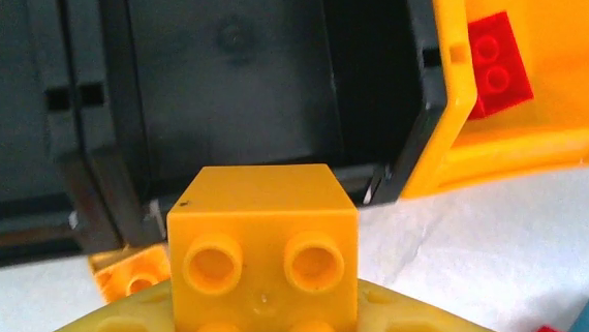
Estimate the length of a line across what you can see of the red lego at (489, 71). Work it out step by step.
Physical span ≈ 4.7 cm
Opposite edges: (473, 22), (502, 109)
Span in the image = sqrt((502 - 473)^2 + (109 - 22)^2) = 92 px
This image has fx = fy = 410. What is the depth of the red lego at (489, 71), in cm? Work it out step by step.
Depth = focal length * physical span / span in the image = 410 * 4.7 / 92 = 20.9 cm
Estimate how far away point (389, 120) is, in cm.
16.5
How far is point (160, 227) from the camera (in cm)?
15.6
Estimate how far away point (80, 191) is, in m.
0.132
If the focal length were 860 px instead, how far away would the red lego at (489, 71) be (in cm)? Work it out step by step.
Depth = focal length * physical span / span in the image = 860 * 4.7 / 92 = 43.9 cm
